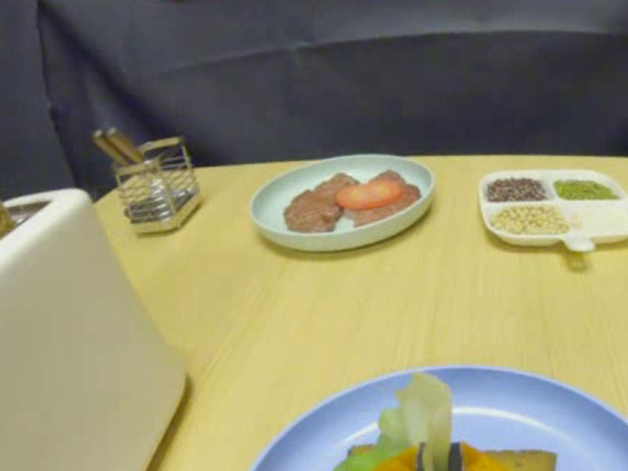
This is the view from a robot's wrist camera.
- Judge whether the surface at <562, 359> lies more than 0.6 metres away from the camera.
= No
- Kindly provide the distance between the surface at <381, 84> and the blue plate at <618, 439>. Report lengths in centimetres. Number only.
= 67.4
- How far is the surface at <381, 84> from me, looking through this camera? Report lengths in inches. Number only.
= 27.7
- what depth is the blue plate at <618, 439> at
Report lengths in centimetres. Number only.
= 16.0
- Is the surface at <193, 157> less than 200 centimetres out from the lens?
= Yes
